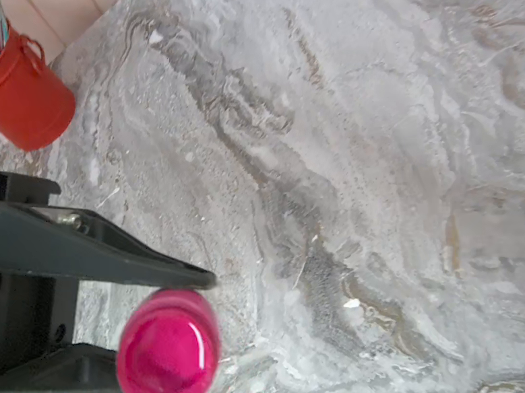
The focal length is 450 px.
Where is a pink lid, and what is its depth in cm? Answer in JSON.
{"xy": [168, 353], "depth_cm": 15.4}
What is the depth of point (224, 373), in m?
0.377
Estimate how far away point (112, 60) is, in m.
0.580
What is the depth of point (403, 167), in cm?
41.7
